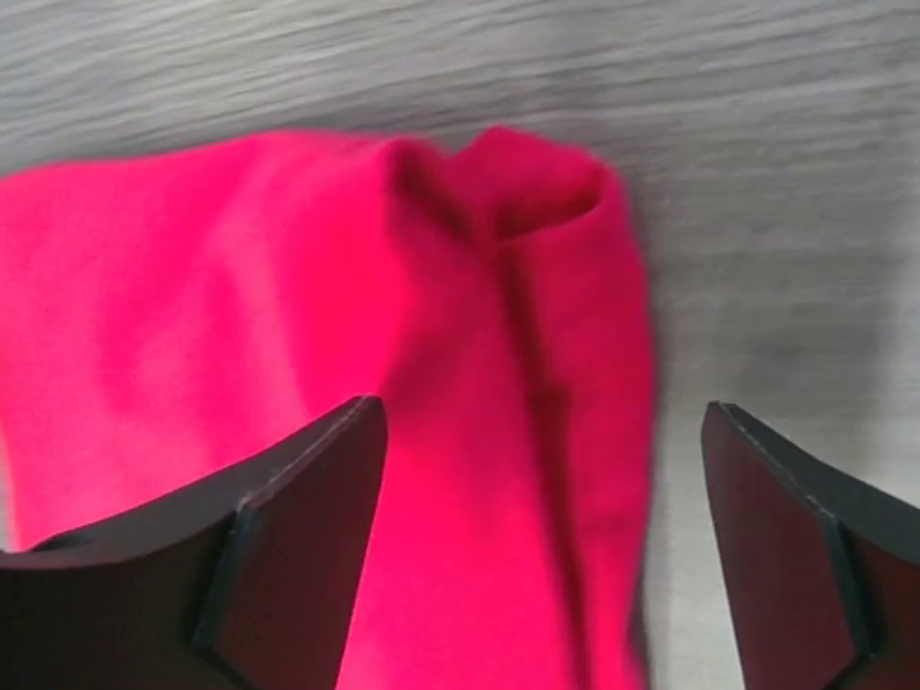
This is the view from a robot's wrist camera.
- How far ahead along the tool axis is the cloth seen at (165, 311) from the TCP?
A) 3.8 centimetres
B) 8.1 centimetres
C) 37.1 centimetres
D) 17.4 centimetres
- A
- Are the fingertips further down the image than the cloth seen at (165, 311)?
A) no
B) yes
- B
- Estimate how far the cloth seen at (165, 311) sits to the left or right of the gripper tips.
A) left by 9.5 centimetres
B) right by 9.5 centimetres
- A
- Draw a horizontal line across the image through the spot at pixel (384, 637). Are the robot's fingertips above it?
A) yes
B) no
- A
